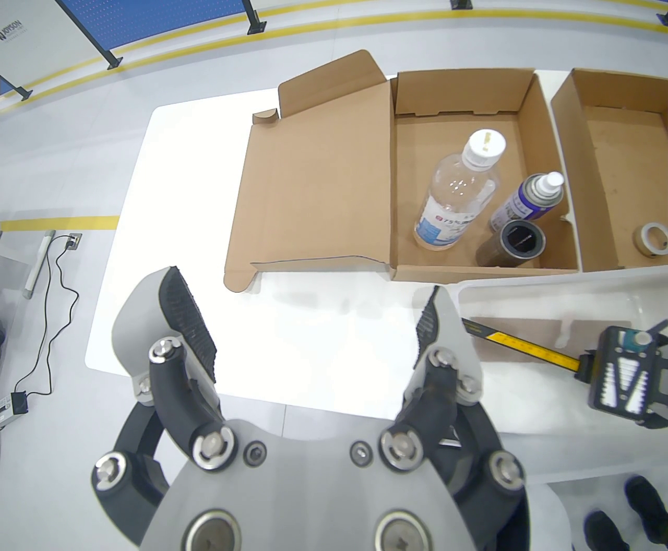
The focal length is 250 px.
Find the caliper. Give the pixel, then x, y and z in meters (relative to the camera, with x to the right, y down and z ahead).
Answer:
[522,348], at (0.254, 0.086, 0.295)

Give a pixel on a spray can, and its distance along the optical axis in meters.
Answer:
(526, 201), 0.277 meters

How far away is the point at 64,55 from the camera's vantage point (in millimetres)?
2310

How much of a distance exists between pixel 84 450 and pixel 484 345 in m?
1.85

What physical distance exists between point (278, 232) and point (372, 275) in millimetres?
164

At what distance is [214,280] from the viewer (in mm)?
433

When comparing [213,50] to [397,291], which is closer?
[397,291]

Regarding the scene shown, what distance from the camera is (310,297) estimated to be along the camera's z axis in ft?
1.29

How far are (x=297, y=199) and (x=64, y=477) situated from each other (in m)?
1.92

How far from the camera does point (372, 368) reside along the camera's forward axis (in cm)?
35.2

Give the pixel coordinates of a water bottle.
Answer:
(458, 193)

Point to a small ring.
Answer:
(652, 238)

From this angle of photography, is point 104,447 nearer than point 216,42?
Yes

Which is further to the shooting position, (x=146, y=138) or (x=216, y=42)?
(x=216, y=42)

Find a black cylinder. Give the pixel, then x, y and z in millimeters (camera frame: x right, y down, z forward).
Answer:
(514, 242), at (243, -44, 298)

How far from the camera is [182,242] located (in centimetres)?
46.5

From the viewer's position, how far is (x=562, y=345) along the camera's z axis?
1.014ft

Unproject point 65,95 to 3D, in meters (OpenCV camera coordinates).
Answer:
(-2.437, -1.779, 2.145)

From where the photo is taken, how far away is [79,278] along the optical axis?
4.866 ft

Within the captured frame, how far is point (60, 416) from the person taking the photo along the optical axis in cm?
125.4

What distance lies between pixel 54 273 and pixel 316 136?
6.794 feet

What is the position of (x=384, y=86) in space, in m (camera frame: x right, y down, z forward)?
(0.107, -0.303, 0.382)
